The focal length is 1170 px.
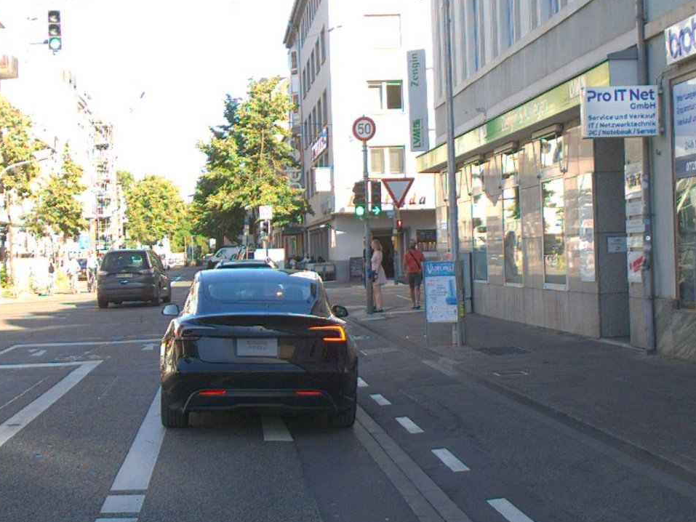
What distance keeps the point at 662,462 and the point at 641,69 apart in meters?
8.18

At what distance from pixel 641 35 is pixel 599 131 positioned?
1.49 meters

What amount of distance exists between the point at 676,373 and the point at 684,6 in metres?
4.24

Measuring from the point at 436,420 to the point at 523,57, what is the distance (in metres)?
11.6

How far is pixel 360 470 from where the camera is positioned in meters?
8.93

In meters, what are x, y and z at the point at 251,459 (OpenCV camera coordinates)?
(-0.77, 1.51, 9.33)

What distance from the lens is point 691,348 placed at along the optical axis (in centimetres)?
1424

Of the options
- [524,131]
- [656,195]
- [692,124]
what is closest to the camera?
[692,124]

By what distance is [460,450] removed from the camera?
9569 millimetres

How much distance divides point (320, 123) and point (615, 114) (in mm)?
51432

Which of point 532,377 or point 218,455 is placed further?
point 532,377

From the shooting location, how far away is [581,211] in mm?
18276

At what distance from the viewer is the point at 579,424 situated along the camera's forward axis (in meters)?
10.2

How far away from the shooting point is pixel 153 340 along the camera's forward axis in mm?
23341

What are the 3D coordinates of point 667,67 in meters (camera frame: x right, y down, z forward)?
(3.99, -2.31, 14.83)

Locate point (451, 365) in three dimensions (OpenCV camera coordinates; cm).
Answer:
(138, 132, 1568)

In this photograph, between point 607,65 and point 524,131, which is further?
point 524,131

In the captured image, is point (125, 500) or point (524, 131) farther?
point (524, 131)

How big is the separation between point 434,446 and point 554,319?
1053cm

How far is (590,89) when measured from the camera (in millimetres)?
16271

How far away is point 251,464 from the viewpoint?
920 centimetres

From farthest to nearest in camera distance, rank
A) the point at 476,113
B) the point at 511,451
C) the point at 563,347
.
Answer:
the point at 476,113 > the point at 563,347 > the point at 511,451

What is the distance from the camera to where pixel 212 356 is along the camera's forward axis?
997 cm
